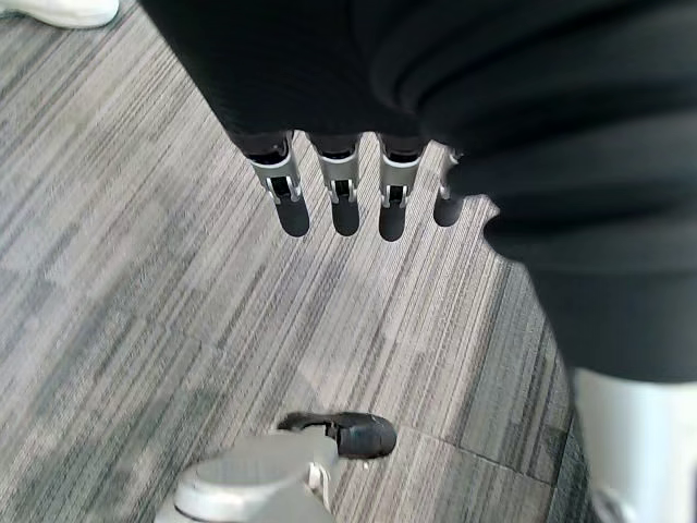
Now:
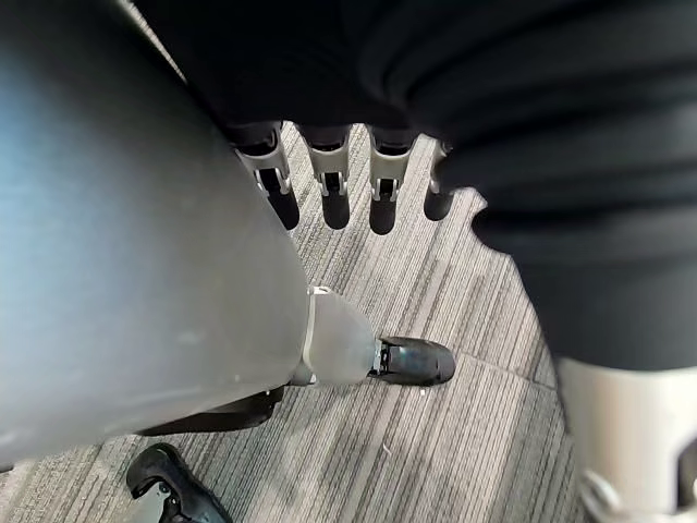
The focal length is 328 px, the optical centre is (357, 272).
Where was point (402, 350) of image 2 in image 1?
[351, 431]
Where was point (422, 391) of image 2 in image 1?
[365, 464]
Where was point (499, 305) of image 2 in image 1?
[435, 379]
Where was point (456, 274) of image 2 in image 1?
[401, 350]
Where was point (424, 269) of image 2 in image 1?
[373, 346]
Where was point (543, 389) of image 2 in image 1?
[466, 454]
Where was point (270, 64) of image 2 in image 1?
on the gripper
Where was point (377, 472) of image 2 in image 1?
out of view
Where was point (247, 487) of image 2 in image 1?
out of view
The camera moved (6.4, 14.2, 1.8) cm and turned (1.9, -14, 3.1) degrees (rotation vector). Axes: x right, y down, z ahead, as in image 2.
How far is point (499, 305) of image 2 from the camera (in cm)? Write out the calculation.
Same point in image 1: (435, 379)
Lens distortion: small
With the camera's turn undone = (435, 379) rotated by (-1.9, 14, -3.1) degrees = (535, 395)
Disparity in y = 395 - 305 = 90 px
Pixels from centre = 395 - 272 = 123 px
Depth = (focal length * move down - pixels from centre * move ahead) / disparity = (328 * 14.2 - 123 * 1.8) / 90 = (4657.6 - 221.4) / 90 = 4436.2 / 90 = 49.3 cm
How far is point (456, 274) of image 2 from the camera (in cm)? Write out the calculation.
Same point in image 1: (401, 350)
Lens distortion: small
With the camera's turn undone = (401, 350) rotated by (-1.9, 14, -3.1) degrees = (493, 362)
Disparity in y = 362 - 274 = 88 px
Pixels from centre = 362 - 272 = 90 px
Depth = (focal length * move down - pixels from centre * move ahead) / disparity = (328 * 14.2 - 90 * 1.8) / 88 = (4657.6 - 162) / 88 = 4495.6 / 88 = 51.1 cm
